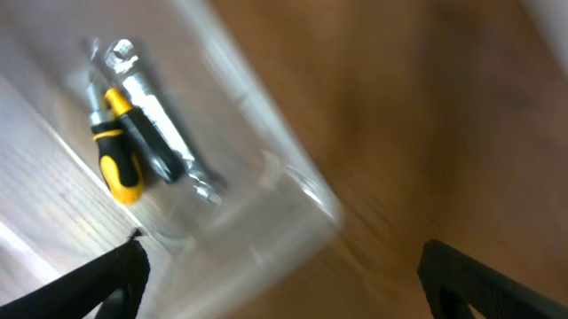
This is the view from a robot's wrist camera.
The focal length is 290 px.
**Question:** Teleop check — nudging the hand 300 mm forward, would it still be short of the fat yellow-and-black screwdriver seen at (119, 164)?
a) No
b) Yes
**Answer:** a

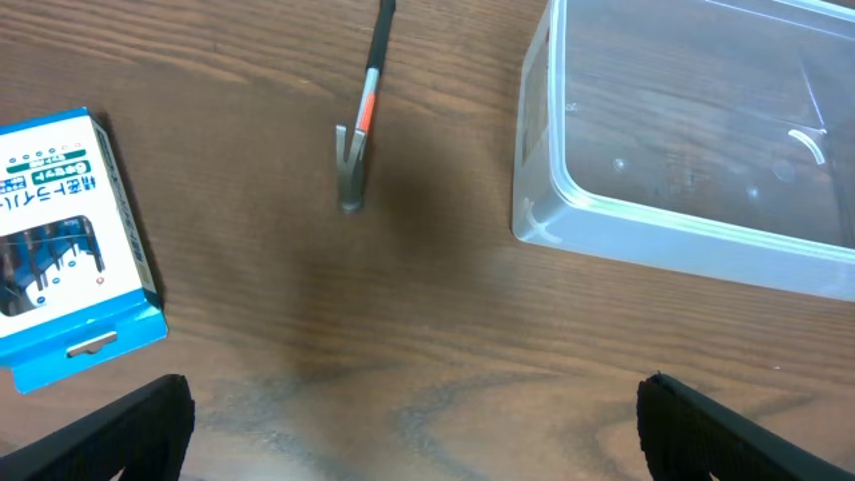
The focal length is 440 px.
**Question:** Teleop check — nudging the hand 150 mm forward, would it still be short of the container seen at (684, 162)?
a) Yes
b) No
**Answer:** a

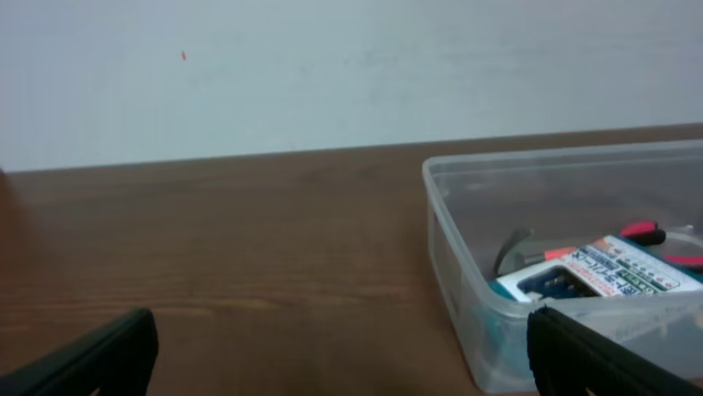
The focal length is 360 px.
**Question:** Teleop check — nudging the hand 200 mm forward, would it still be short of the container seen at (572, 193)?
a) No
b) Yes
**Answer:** b

